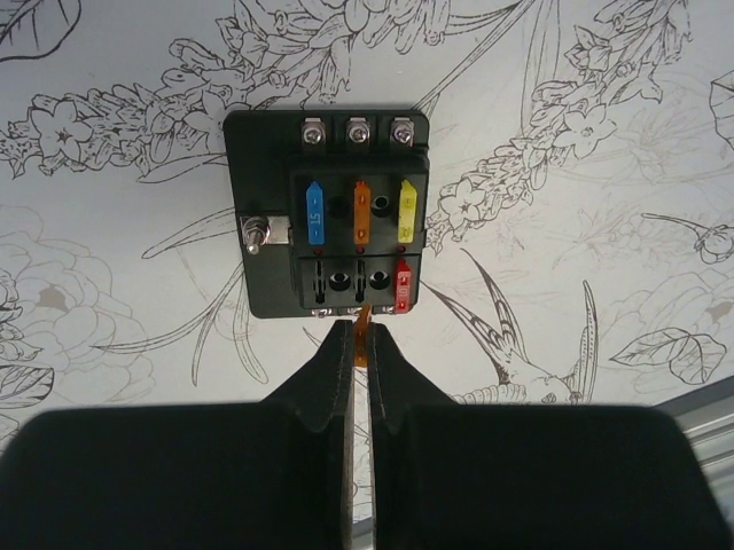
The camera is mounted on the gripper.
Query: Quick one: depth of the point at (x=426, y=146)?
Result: Depth: 160 mm.
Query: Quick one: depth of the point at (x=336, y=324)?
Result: Depth: 140 mm.
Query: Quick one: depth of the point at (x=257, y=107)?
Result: Depth: 152 mm.
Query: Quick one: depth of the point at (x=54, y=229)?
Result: Depth: 170 mm.
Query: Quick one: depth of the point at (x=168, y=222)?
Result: Depth: 172 mm.
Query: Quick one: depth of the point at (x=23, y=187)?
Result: Depth: 160 mm.
